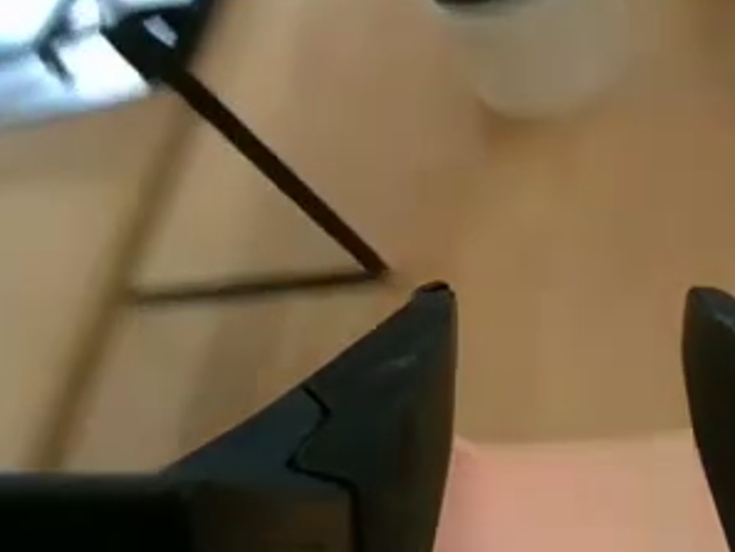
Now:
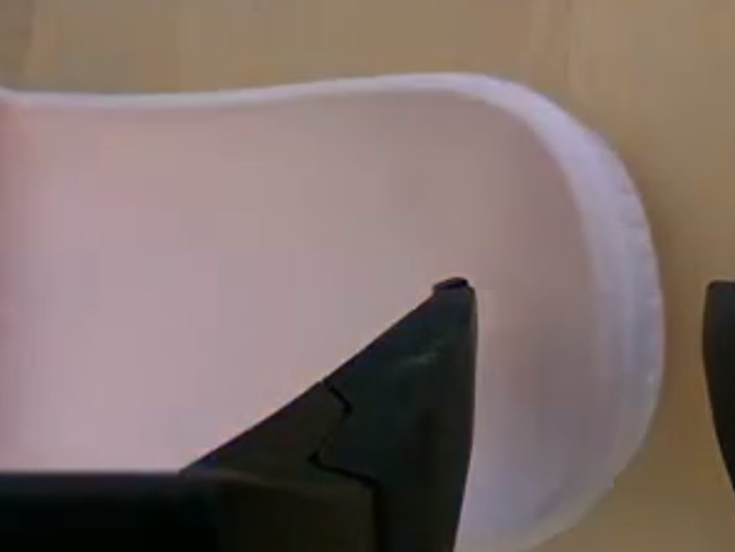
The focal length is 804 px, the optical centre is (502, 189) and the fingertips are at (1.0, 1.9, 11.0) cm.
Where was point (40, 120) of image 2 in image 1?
[491, 462]
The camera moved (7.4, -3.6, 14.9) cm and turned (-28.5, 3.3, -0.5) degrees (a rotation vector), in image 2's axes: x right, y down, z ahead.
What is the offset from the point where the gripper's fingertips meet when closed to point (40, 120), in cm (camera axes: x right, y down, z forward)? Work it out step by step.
In image 1: (491, 462)
Lens distortion: small
Without the rotation = (491, 462) rotated by (28.5, -3.3, 0.5) degrees = (444, 51)
Parallax in x = 444 − 40 = 404 px
Pixels from centre = 444 − 502 = -58 px
Depth = (focal length × move right − pixels from centre × move ahead) / parallax = (804 × 7.4 − (-58) × 14.9) / 404 = (5949.6 − (-864.2)) / 404 = 6813.8 / 404 = 16.9 cm
Right of the camera = (x − centre x) × depth / focal length = (40 − 502) × 16.9 / 804 = -9.7 cm
Down from the camera = (y − centre y) × depth / focal length = (120 − 189) × 16.9 / 804 = -1.5 cm
From the fingertips = (right, down, depth) − fingertips = (-9.7, -1.5, 16.9) − (1.0, 1.9, 11.0) = (-10.7, -3.4, 5.9) cm
Would the fingertips close on that exact spot? no
